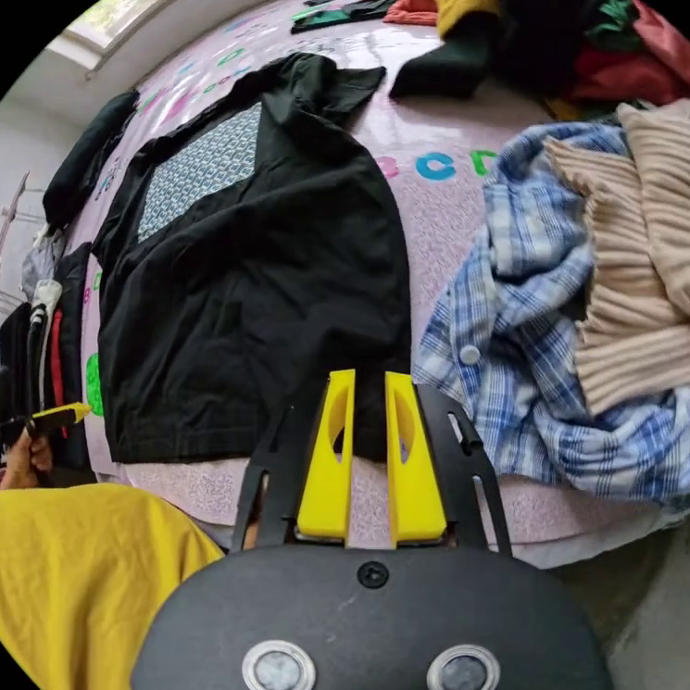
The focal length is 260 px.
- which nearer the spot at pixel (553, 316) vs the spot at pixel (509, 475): The spot at pixel (553, 316).
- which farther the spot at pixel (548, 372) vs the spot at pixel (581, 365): The spot at pixel (548, 372).
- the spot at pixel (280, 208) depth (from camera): 27.1 centimetres.
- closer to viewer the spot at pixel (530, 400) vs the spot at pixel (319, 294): The spot at pixel (530, 400).
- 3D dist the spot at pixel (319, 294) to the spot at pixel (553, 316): 20.2 centimetres.
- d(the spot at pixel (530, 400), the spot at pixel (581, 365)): 5.4 centimetres.
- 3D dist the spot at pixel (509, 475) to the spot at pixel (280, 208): 35.6 centimetres.
